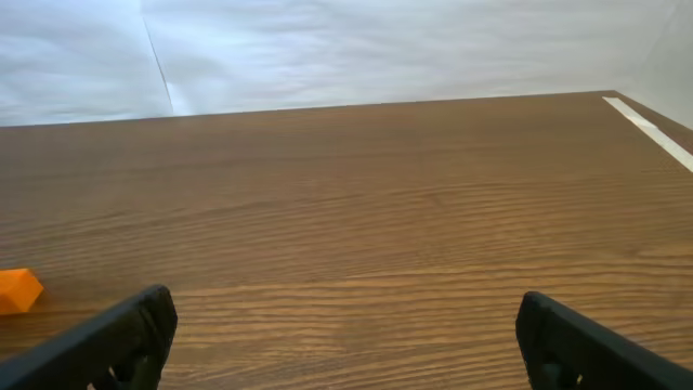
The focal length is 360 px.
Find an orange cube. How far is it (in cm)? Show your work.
Position in the image: (20, 291)
Edge pixels: (21, 269), (21, 312)
Span in the image = 312 - 269 = 43 px
Physical span ≈ 3.6 cm
Depth = focal length × physical span / span in the image = 360 × 3.6 / 43 = 30.1 cm
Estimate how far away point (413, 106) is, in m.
0.618
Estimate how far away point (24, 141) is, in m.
0.547
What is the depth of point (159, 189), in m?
0.436
